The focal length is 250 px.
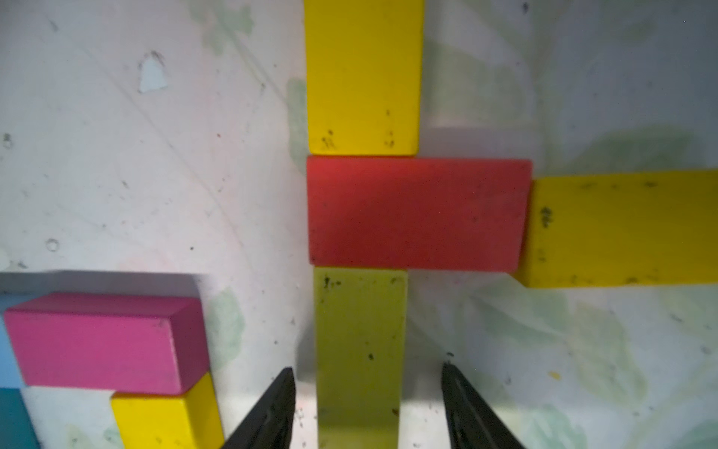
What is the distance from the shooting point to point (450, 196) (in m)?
0.067

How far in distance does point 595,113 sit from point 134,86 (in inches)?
5.66

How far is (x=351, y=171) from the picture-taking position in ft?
0.222

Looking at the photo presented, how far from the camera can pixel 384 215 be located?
0.069 m

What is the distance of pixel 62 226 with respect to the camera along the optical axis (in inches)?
3.68

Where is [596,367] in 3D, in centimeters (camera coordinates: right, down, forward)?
(8.6, 4.7, 9.1)

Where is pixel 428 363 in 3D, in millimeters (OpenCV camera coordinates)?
(26, 47, 95)

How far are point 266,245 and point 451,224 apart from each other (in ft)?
0.205

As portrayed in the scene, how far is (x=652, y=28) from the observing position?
0.227 feet

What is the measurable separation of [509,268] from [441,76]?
0.183 ft

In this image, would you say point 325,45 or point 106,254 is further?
point 106,254

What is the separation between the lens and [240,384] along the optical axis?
10.4 centimetres

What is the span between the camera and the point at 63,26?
79 millimetres

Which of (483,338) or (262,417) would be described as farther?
(483,338)

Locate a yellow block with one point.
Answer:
(359, 341)

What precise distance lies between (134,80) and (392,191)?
0.090m

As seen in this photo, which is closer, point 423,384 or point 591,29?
point 591,29

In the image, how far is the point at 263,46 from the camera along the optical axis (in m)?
0.077
